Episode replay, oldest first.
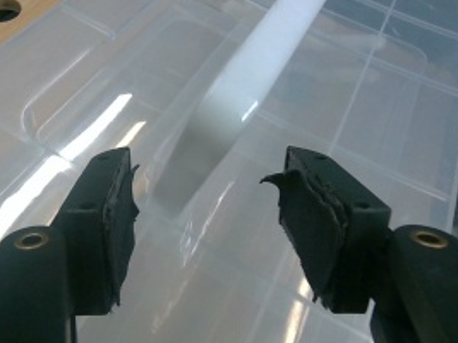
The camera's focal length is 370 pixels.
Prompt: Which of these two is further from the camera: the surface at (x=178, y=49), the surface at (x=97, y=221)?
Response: The surface at (x=178, y=49)

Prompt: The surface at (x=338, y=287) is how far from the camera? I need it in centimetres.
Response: 8.8cm

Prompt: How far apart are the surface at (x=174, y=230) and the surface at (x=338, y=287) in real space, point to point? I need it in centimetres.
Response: 21.4cm

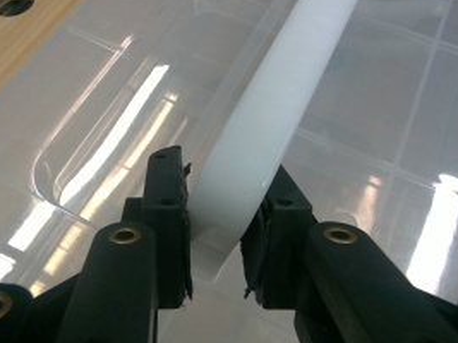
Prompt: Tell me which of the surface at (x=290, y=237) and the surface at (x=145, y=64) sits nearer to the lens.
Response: The surface at (x=290, y=237)

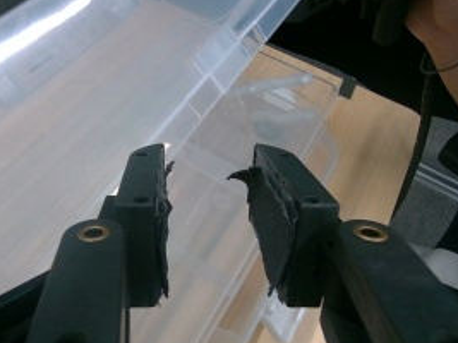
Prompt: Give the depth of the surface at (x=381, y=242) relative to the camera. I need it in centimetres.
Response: 7.7cm

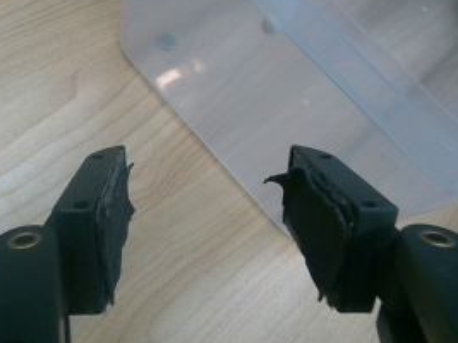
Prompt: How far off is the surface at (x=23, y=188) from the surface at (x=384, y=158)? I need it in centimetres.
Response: 14.9cm

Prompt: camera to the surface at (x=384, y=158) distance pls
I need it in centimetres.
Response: 13.3cm

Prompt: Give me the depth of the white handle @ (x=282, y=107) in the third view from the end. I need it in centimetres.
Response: 10.1cm

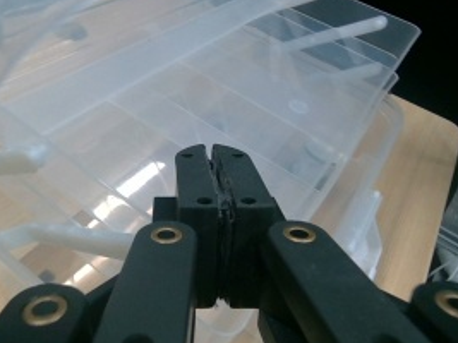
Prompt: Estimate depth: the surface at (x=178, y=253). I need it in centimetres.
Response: 7.1cm

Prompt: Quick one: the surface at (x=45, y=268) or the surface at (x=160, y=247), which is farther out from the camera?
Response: The surface at (x=45, y=268)

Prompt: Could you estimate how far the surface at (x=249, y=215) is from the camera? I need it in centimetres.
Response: 8.6cm

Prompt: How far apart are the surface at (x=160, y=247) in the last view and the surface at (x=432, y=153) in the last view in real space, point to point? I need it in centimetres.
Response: 51.0cm

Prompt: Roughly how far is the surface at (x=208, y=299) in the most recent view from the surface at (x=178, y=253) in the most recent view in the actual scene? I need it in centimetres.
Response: 2.4cm

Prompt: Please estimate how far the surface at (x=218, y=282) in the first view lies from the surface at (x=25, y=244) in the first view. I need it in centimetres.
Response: 22.1cm

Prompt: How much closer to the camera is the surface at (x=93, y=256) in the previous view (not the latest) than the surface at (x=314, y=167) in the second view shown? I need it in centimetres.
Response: 25.6cm

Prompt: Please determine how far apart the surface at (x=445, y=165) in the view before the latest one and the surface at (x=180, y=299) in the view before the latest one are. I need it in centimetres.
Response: 11.5cm

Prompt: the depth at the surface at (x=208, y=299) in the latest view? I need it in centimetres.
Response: 8.9cm

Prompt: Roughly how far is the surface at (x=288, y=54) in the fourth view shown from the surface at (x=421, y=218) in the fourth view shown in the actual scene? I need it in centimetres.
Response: 14.8cm

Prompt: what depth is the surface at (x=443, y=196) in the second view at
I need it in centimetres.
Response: 32.8cm

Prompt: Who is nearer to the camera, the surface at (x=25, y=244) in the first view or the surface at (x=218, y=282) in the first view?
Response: The surface at (x=25, y=244) in the first view

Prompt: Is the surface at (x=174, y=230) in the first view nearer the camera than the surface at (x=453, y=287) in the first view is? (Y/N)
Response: N

